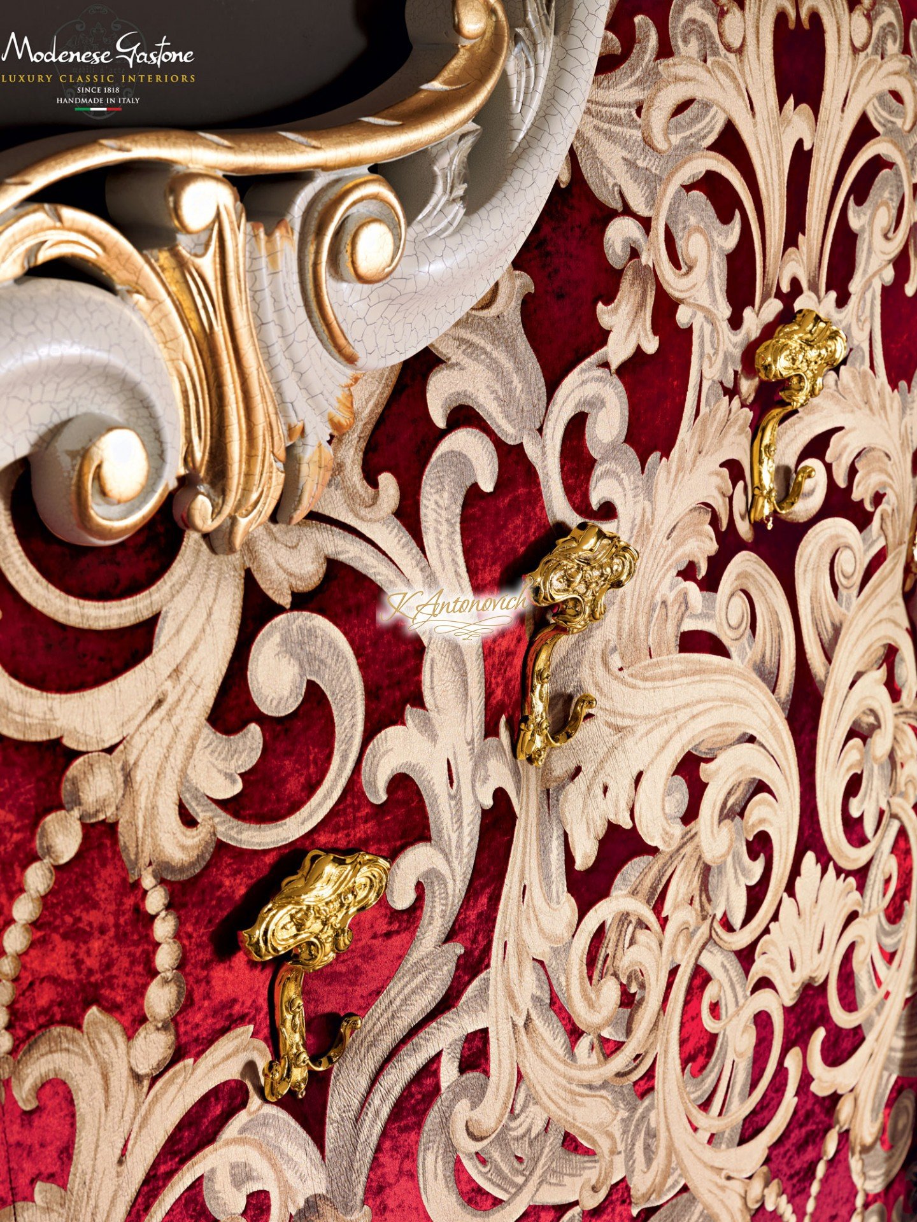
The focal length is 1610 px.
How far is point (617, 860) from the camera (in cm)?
112.5
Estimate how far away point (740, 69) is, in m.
1.117
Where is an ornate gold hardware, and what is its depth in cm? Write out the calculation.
Position in the image: (311, 947)
Opposite edges: (274, 1101), (333, 855)
Span in pixels = sqrt((333 - 274)**2 + (1101 - 855)**2) = 253 px
True span ~ 14.5 cm
Distance from the camera = focal length * true span / span in pixels = 1610 * 14.5 / 253 = 92.3 cm
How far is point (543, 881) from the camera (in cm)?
106.9
